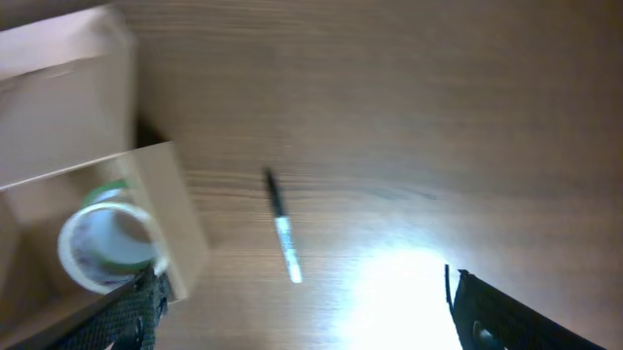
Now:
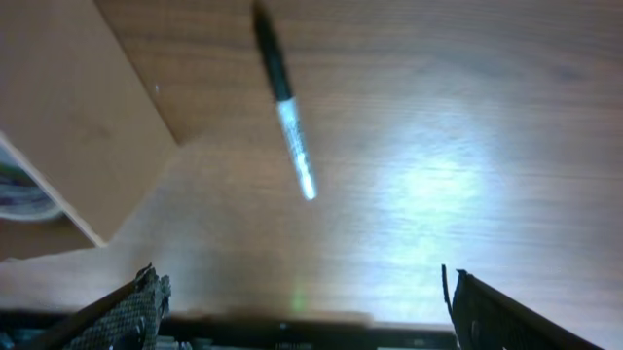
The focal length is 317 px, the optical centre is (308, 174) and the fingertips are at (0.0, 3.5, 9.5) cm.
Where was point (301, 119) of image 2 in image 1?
[288, 228]
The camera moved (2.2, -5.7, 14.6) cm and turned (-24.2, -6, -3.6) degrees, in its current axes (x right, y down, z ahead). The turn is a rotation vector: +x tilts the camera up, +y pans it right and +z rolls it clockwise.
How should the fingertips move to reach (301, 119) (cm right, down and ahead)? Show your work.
Match in image 1: (288, 228)
Lens distortion: small
Without the rotation = (288, 228) rotated by (24.2, 6, 3.6) degrees = (323, 91)
Parallax in y = 91 - 119 = -28 px
Pixels from centre = 91 - 174 = -83 px
Depth = (focal length × move down - pixels from centre × move ahead) / parallax = (317 × (-5.7) - (-83) × 14.6) / (-28) = (-1806.9 - (-1211.8)) / (-28) = -595.1 / (-28) = 21.3 cm
Right of the camera = (x - centre x) × depth / focal length = (301 - 308) × 21.3 / 317 = -0.5 cm
Down from the camera = (y - centre y) × depth / focal length = (119 - 174) × 21.3 / 317 = -3.7 cm
Offset = (right, down, depth) - fingertips = (-0.5, -3.7, 21.3) - (0.0, 3.5, 9.5) = (-0.5, -7.2, 11.8) cm
Between the fingers? no
